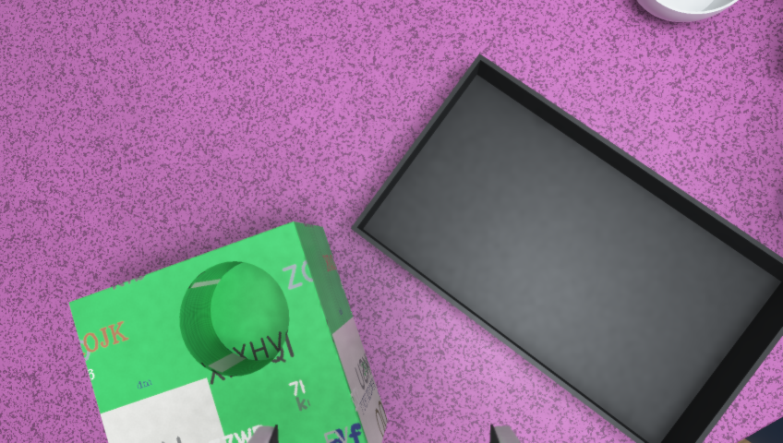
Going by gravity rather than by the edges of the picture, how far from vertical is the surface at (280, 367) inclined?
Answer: 90°
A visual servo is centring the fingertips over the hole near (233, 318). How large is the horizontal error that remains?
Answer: 8 cm
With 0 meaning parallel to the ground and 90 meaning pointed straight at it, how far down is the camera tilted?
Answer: 84°
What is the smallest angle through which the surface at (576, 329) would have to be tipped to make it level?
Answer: 0°
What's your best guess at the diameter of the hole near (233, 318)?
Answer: 5 cm
